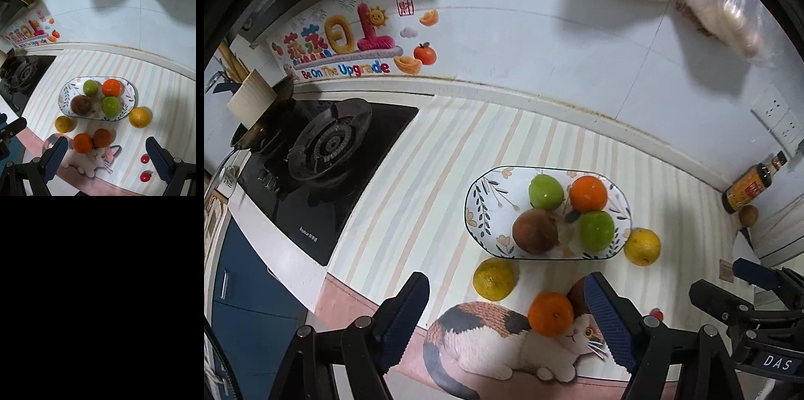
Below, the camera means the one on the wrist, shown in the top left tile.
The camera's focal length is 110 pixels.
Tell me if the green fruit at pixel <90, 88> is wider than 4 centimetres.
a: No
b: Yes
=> b
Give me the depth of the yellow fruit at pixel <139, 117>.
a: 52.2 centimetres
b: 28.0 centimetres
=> b
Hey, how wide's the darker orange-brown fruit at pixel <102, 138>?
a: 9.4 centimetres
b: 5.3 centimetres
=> b
